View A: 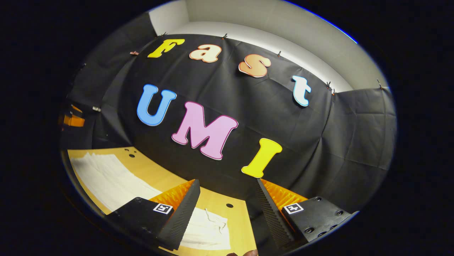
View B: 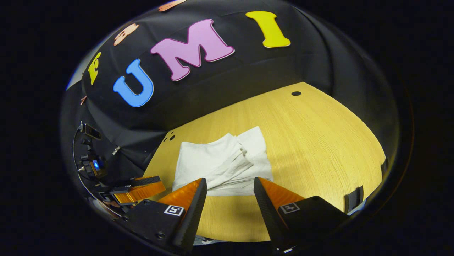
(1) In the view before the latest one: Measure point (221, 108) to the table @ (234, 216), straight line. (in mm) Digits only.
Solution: 813
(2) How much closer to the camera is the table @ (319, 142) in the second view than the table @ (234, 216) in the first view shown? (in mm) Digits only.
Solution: 263
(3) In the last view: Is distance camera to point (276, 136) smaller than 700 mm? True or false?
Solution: True.
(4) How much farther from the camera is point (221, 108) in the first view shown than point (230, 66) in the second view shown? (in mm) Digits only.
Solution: 212
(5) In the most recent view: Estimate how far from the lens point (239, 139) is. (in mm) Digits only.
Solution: 417
